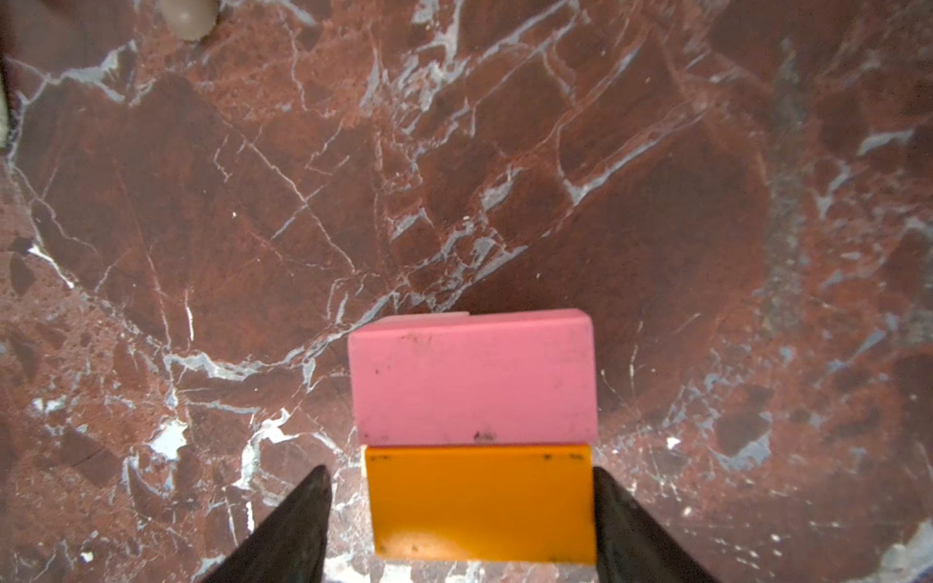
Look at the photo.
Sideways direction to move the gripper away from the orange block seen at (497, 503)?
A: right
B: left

B

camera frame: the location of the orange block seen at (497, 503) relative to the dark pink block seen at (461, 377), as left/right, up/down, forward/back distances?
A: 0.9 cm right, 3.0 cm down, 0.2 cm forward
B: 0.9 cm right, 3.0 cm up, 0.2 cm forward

A

